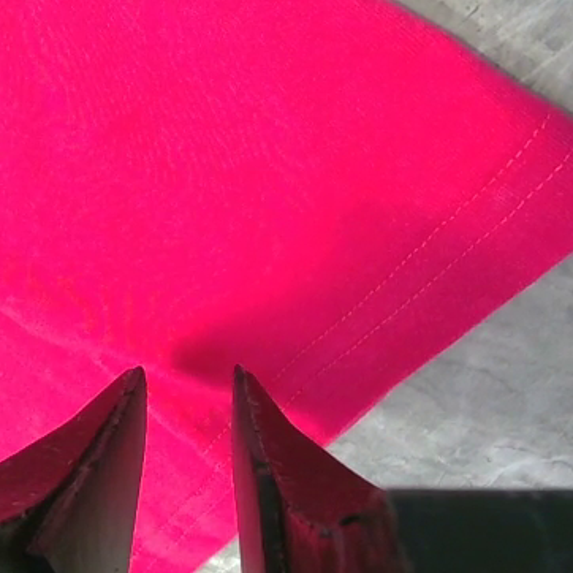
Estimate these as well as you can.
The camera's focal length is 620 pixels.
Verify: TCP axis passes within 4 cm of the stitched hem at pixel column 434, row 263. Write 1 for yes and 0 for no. 0
